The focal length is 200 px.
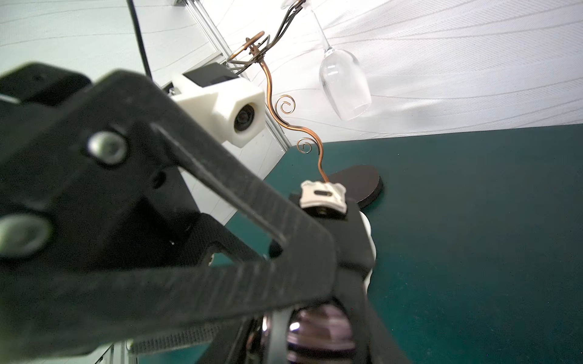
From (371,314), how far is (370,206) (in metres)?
0.381

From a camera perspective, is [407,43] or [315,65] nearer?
[407,43]

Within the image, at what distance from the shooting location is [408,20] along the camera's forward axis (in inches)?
14.73

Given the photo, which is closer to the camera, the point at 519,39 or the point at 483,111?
the point at 519,39

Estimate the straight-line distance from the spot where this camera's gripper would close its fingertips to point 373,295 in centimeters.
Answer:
26.1

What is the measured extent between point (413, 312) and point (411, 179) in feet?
0.789

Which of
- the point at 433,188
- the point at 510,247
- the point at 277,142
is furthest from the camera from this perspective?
the point at 277,142

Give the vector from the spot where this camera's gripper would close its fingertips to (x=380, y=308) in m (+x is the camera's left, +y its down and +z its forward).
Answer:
(-0.117, 0.119, 0.189)

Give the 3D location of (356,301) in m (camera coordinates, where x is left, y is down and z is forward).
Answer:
(-0.018, 0.034, 0.061)

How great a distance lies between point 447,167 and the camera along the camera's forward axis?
0.395 metres

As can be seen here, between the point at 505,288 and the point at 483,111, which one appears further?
the point at 483,111

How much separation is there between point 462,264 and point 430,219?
0.081m

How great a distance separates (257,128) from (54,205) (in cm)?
9.7

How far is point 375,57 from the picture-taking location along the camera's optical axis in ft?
1.466

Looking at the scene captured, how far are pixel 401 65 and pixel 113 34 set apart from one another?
722 mm

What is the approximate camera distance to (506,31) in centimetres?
31.8

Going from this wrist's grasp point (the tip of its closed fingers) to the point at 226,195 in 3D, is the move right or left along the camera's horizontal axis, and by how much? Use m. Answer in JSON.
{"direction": "left", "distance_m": 0.022}

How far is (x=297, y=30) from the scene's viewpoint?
503 mm

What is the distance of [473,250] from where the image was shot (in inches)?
10.96

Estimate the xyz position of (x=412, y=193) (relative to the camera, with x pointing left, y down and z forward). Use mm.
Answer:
(-225, 28, 396)

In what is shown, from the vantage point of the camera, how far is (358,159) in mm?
569

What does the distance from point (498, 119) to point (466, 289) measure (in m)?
0.317

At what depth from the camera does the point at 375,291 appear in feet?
0.997

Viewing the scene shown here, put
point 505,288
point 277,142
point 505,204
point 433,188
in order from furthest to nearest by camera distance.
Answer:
point 277,142 > point 433,188 > point 505,204 > point 505,288

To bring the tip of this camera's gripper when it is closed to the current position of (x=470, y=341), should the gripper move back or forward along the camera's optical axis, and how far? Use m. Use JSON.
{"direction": "forward", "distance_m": 0.125}

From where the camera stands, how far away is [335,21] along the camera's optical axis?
0.439m

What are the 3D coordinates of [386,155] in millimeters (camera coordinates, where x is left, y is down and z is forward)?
(-230, -54, 517)
